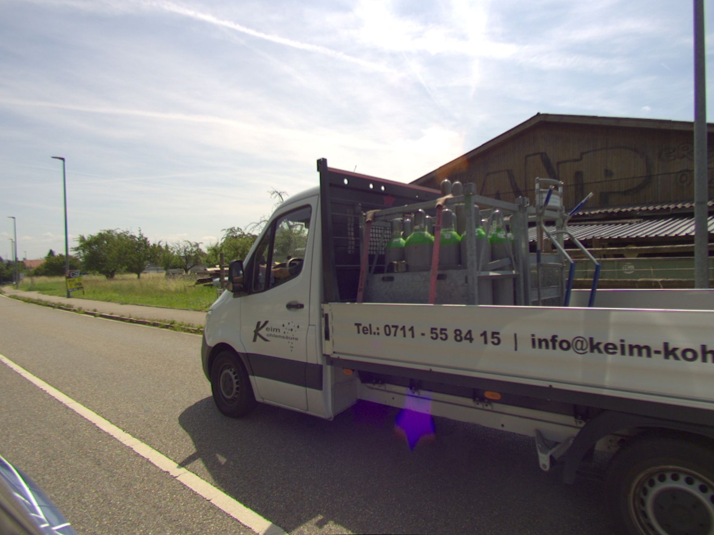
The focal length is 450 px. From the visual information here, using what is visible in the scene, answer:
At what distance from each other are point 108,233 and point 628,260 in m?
75.0

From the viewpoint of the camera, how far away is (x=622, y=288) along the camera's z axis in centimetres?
231

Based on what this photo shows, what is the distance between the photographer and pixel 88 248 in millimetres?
64848

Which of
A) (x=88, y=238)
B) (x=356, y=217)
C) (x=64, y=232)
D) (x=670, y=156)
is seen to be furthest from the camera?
(x=88, y=238)

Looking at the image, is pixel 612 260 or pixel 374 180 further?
pixel 374 180

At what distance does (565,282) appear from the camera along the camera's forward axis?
251cm

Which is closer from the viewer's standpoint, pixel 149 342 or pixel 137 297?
pixel 149 342

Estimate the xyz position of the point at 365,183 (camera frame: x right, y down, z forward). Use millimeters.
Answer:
(73, -629, 3433)

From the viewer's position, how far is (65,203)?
27.4 meters

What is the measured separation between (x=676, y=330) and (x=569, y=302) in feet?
2.10

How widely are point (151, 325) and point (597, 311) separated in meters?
13.0

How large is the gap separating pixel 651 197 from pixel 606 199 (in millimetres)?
287

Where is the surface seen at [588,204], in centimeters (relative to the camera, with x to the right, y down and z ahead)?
(144, -38, 269)

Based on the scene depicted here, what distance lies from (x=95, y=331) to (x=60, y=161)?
19.8 meters

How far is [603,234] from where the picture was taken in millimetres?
2485

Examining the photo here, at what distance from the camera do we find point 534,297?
8.61 feet

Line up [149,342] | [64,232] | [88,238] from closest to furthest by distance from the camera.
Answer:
[149,342] → [64,232] → [88,238]

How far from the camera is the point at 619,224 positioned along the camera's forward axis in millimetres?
2503

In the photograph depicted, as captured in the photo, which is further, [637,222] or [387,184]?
[387,184]

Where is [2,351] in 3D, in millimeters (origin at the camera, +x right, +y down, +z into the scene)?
(-7210, 1673, 9456)

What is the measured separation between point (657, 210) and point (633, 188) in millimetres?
272

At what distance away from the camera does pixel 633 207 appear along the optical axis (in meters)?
2.29

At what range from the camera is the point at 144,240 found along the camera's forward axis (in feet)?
180
